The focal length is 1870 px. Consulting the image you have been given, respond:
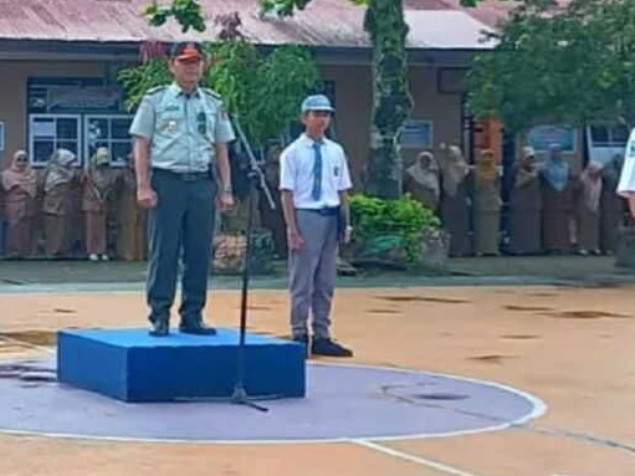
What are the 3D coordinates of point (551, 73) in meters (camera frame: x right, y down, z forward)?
(2.75, -1.93, 21.94)

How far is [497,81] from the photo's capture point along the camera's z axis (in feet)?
74.5

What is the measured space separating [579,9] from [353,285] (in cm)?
490

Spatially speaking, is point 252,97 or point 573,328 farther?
point 252,97

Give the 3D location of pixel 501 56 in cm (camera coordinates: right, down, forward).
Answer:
(226, -223, 2294)

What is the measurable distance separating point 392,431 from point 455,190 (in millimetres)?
16598

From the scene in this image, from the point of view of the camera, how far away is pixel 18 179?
24.2 metres

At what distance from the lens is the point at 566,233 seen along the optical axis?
26.7 m

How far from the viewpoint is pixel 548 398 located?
10.6 m

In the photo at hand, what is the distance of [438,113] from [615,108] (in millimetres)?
6077

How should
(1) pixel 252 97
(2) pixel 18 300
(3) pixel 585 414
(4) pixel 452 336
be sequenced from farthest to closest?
(1) pixel 252 97 → (2) pixel 18 300 → (4) pixel 452 336 → (3) pixel 585 414

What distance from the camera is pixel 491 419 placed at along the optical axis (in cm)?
972

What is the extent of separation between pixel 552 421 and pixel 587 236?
17.2 meters

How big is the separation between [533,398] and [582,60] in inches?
463

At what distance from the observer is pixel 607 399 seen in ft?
34.7

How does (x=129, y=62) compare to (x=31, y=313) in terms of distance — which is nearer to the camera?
(x=31, y=313)

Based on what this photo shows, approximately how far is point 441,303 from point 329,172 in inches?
219

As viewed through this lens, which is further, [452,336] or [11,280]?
[11,280]

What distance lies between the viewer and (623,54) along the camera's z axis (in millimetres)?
21678

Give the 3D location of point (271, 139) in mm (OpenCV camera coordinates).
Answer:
(-539, -1151, 21894)

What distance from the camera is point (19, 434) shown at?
8.91 meters

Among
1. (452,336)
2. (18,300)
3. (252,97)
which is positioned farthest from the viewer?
(252,97)

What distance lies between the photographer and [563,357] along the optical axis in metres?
12.9
